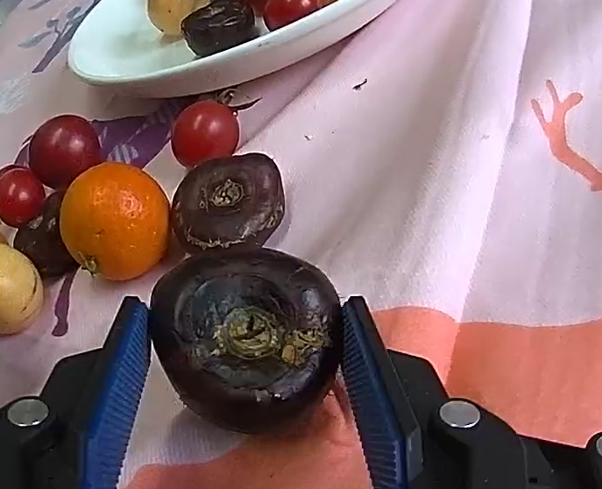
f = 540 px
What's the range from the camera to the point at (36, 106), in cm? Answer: 37.5 centimeters
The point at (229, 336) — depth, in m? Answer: 0.114 meters
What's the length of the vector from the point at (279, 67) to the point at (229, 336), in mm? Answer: 168 millimeters
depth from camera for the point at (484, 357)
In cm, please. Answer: 13.7 centimeters
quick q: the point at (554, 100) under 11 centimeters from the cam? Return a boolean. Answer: false
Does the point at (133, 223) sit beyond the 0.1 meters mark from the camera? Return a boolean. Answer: true
